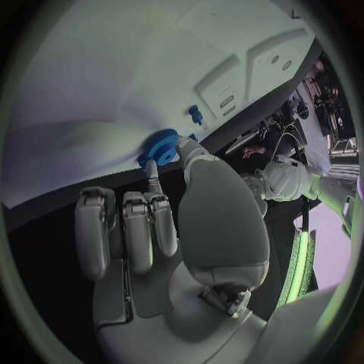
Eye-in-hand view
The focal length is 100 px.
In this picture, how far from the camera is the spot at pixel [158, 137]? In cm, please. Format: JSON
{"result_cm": 12.7}
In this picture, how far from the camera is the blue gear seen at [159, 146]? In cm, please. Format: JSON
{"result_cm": 13.5}
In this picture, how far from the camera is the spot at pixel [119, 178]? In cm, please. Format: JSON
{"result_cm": 20.3}
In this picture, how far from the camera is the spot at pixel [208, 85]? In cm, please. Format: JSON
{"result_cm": 8.3}
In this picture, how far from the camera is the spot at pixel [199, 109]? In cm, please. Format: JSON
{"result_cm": 12.6}
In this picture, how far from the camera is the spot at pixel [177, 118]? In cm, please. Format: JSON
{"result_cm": 12.5}
